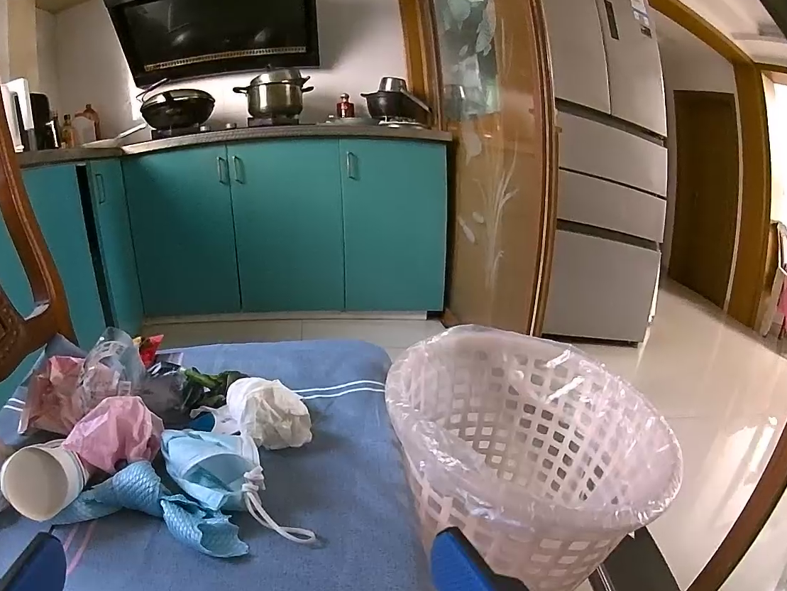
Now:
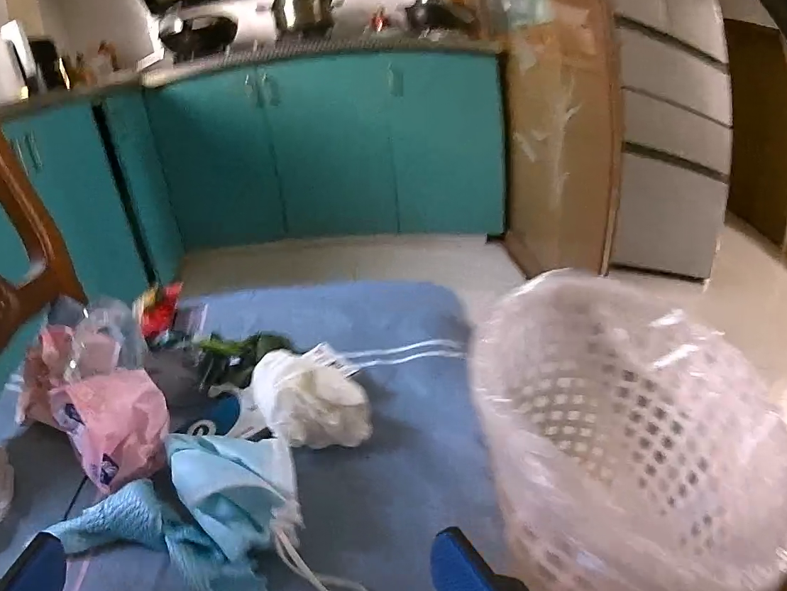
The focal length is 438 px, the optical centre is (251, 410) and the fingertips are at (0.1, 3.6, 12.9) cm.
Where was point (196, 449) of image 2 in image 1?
[186, 437]
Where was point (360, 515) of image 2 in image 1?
[306, 490]
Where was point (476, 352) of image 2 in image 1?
[390, 379]
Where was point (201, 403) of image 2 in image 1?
[182, 420]
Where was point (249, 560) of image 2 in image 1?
[225, 515]
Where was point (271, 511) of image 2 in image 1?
[243, 476]
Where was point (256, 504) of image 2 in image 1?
[230, 476]
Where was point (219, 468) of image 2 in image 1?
[204, 446]
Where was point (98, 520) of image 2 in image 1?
[107, 491]
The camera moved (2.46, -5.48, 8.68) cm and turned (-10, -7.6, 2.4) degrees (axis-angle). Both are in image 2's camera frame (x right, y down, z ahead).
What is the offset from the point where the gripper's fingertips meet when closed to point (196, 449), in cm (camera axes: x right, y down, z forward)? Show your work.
In image 1: (186, 437)
Lens distortion: small
Without the rotation = (186, 437) rotated by (10, 7.6, -2.4) degrees = (244, 362)
Parallax in y = 362 − 449 = -87 px
Pixels from centre = 362 − 410 = -48 px
Depth = (focal length × move down − pixels from centre × move ahead) / parallax = (438 × (-5.48) − (-48) × 8.68) / (-87) = (-2400.24 − (-416.64)) / (-87) = -1983.6 / (-87) = 22.8 cm
Right of the camera = (x − centre x) × depth / focal length = (196 − 251) × 22.8 / 438 = -2.9 cm
Down from the camera = (y − centre y) × depth / focal length = (449 − 410) × 22.8 / 438 = 2.0 cm
Offset = (right, down, depth) − fingertips = (-2.9, 2.0, 22.8) − (0.1, 3.6, 12.9) = (-3.0, -1.6, 9.9) cm
Would closing now pinch that exact spot? no
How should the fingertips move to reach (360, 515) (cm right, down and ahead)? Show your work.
In image 1: (306, 490)
Lens distortion: small
Without the rotation = (306, 490) rotated by (10, 7.6, -2.4) degrees = (367, 410)
Parallax in y = 410 − 515 = -105 px
Pixels from centre = 410 − 410 = 0 px
Depth = (focal length × move down − pixels from centre × move ahead) / parallax = (438 × (-5.48) − 0 × 8.68) / (-105) = (-2400.24 − 0) / (-105) = -2400.24 / (-105) = 22.9 cm
Right of the camera ≈ 5.9 cm
Down from the camera ≈ 5.7 cm
Offset = (right, down, depth) − fingertips = (5.9, 5.7, 22.9) − (0.1, 3.6, 12.9) = (5.8, 2.1, 10.0) cm
Would closing now pinch that exact spot? no
